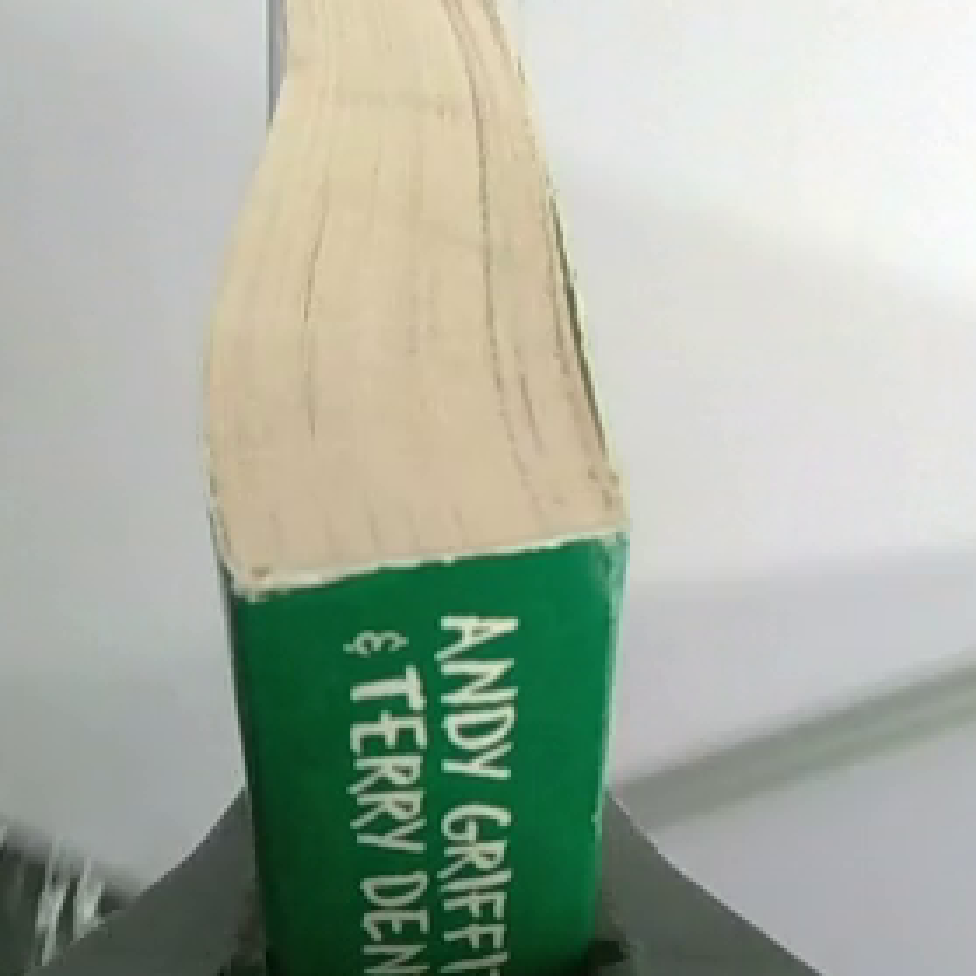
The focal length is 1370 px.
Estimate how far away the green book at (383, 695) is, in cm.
7.8
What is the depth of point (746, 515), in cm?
73.8
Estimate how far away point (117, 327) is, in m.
0.562
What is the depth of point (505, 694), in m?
0.078
